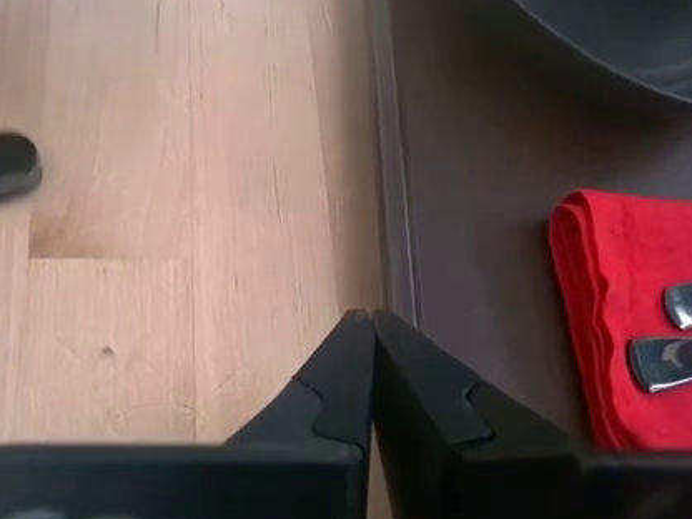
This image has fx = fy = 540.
The camera sees the spot at (499, 375) at a depth of 0.18 m.
The spot at (484, 285) lies at roughly 0.20 m from the camera.
distance from the spot at (484, 285) to the spot at (173, 4) is roughly 0.16 m
The spot at (175, 190) lies at roughly 0.17 m from the camera.
The estimated depth of the spot at (90, 210) from the camera is 0.16 m.
The segment joining the spot at (591, 152) and the spot at (90, 210) has a length of 0.20 m.
Between the spot at (591, 152) and the spot at (173, 4), the object deeper in the scene is the spot at (591, 152).
